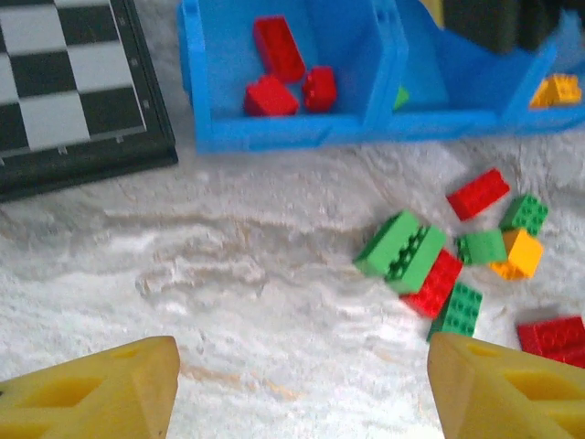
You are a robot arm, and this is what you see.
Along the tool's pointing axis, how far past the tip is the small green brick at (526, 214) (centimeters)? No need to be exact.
approx. 28 cm
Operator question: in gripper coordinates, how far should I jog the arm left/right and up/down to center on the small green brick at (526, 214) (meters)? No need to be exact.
right: 0.24 m, then down: 0.09 m
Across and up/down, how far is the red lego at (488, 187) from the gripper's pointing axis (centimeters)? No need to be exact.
right: 20 cm, then down: 6 cm
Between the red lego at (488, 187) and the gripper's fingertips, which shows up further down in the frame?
the gripper's fingertips
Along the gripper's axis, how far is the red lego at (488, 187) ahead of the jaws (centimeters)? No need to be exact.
approx. 29 cm
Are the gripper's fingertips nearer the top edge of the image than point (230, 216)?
no
